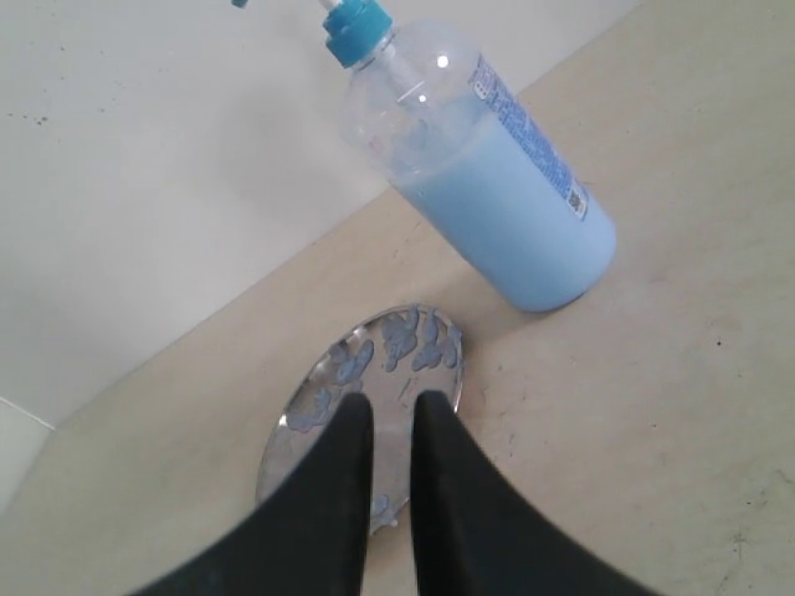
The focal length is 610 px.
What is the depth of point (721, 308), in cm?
31.1
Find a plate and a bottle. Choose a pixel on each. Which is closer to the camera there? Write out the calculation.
Plate: pixel (394, 370), depth ≈ 47.6 cm
Bottle: pixel (509, 210), depth ≈ 35.0 cm
Depths: 35.0 < 47.6
Closer to the camera: bottle
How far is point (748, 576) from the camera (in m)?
0.228
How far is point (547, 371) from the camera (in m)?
0.366
